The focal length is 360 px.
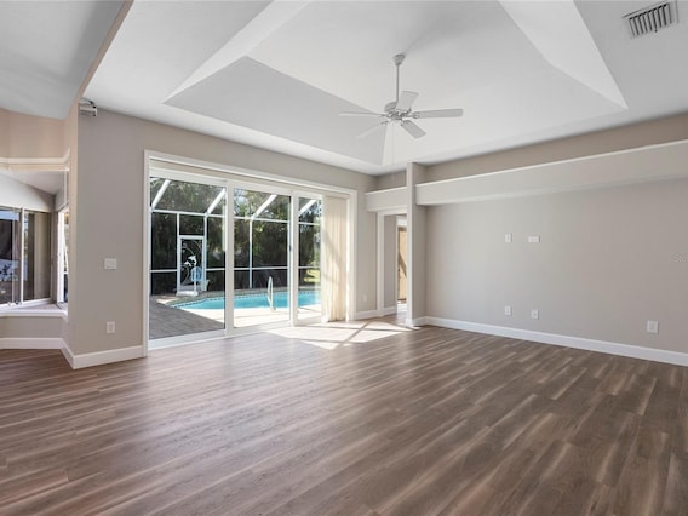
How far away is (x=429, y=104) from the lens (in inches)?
197

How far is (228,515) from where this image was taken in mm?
1741

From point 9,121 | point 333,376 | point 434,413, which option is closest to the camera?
point 434,413

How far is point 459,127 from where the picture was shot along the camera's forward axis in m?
5.31

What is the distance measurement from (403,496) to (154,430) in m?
1.80

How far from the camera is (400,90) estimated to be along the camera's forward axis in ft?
15.1

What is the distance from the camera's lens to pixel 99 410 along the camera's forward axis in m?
2.86

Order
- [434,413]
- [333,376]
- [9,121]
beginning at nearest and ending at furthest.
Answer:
1. [434,413]
2. [333,376]
3. [9,121]

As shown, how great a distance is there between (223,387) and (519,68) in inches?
179

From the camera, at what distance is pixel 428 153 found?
5945mm

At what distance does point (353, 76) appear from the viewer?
13.9ft

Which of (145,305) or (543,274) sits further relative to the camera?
(543,274)

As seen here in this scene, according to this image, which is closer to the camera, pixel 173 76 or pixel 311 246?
pixel 173 76

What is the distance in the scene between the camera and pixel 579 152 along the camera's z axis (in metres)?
5.00

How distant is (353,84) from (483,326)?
4209 mm

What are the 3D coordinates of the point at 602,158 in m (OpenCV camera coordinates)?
(3.18, -1.23, 4.61)

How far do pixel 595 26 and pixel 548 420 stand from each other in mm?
2959

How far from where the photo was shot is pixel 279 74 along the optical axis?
4114mm

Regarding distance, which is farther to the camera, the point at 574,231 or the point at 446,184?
the point at 446,184

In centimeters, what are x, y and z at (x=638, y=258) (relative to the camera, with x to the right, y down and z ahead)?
(365, 1, 465)

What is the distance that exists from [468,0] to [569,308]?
13.5ft

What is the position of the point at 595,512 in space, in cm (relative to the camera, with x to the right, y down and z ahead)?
(124, 126, 185)

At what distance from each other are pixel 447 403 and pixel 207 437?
6.38 ft
